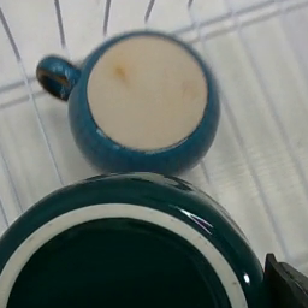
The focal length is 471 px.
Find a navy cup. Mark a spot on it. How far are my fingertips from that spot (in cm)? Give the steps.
Where the fingertips would meet: at (125, 295), depth ≈ 14.8 cm
Navy cup: at (144, 100), depth ≈ 23.8 cm
Ahead = object depth - fingertip depth = 23.8 - 14.8 = 9.0 cm
Right of the fingertips ≈ 0.5 cm
Down from the fingertips ≈ -8.4 cm
Total distance = sqrt(ahead^2 + right^2 + down^2) = sqrt(9.0^2 + 0.5^2 + (-8.4)^2) = 12.3 cm
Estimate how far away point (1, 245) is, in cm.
11.8
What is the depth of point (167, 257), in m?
0.117
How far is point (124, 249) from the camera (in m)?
0.116
